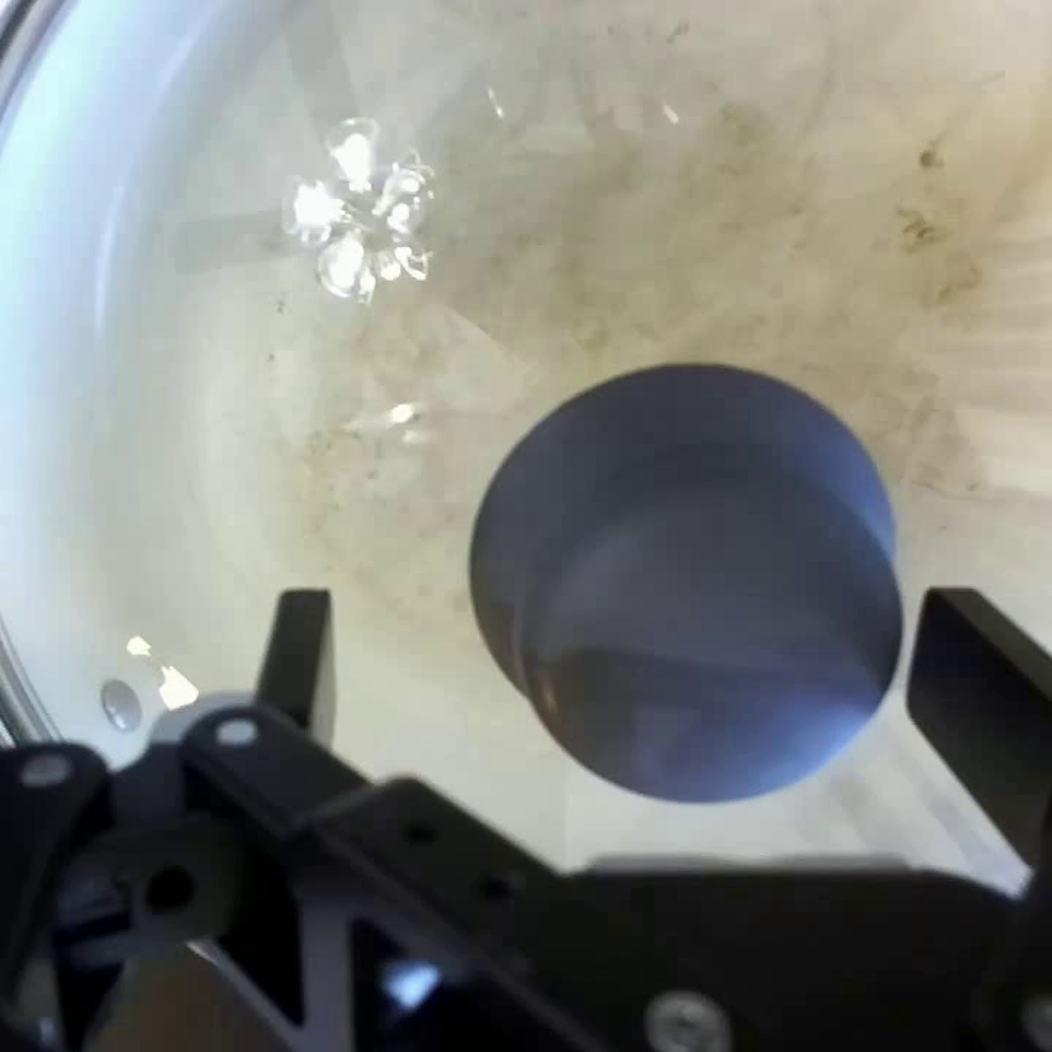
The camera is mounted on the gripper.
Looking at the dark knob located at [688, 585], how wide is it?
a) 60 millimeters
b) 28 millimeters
a)
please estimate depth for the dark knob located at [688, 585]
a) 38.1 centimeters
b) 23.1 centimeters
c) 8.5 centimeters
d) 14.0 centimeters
d)
